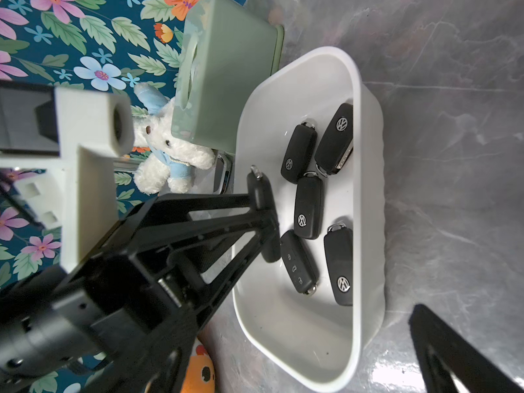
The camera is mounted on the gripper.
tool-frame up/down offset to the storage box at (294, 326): down by 129 millimeters
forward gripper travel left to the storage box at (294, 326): 82 millimeters
